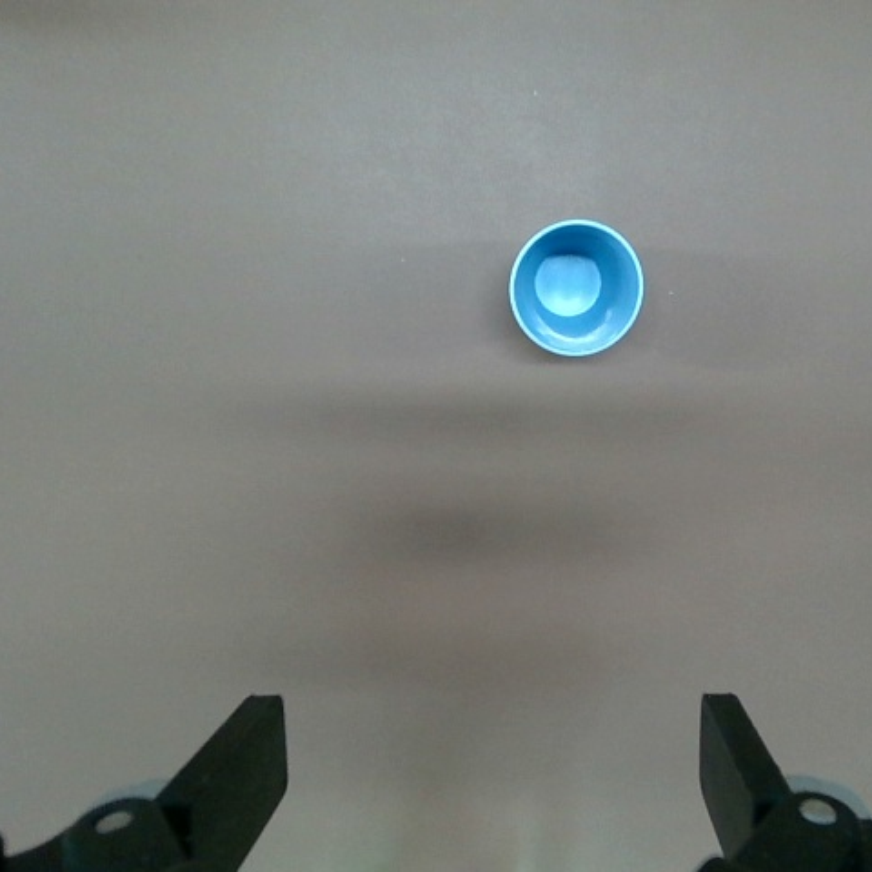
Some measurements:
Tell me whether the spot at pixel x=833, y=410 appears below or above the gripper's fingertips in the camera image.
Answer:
above
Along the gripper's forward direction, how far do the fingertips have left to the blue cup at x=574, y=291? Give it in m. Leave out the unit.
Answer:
0.355
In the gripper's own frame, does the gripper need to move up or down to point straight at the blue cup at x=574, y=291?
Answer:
up
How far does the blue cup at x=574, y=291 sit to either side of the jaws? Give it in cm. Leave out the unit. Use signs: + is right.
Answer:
+3.5
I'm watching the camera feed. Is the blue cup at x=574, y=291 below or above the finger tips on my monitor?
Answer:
above
